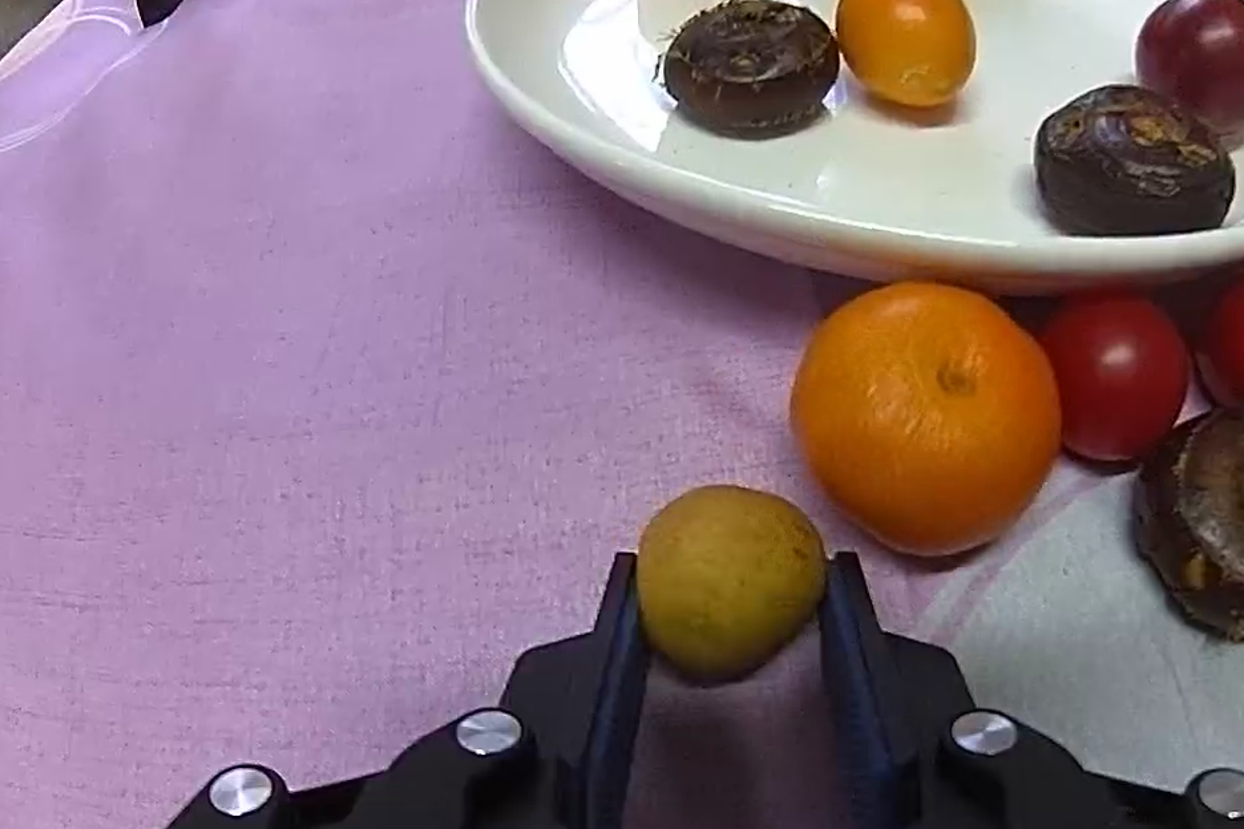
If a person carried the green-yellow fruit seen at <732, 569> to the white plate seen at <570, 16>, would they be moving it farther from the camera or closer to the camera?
farther
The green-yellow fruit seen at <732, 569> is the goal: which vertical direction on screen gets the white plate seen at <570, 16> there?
down
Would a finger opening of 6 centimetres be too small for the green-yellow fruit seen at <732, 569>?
no
